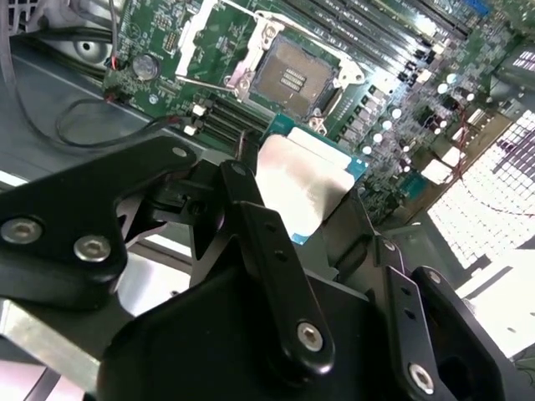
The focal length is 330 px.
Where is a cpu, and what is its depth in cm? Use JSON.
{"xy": [304, 183], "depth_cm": 14.4}
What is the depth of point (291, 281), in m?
0.074
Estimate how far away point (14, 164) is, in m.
0.186
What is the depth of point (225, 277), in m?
0.077
